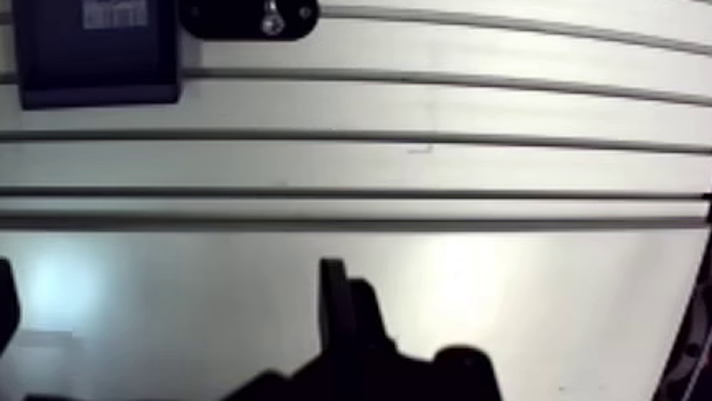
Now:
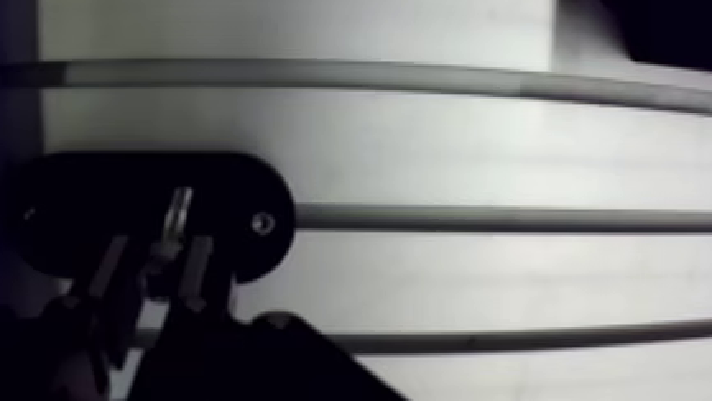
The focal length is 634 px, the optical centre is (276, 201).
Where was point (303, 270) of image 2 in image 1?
[321, 36]
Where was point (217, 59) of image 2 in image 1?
out of view
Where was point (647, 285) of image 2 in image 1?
[496, 55]
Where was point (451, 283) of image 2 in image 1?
[391, 45]
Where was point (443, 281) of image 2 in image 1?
[387, 44]
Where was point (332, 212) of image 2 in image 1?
[335, 10]
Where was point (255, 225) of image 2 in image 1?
[301, 13]
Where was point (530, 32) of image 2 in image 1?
out of view
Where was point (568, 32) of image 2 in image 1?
out of view
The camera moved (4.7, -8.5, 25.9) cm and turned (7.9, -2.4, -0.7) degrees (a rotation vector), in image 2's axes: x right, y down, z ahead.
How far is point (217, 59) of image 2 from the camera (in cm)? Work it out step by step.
In image 1: out of view, so can't triangulate
Depth by eye ≈ 21.2 cm
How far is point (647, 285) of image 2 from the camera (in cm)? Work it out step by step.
In image 1: (496, 55)
Lens distortion: too large to triangulate
Depth by eye ≈ 22.9 cm
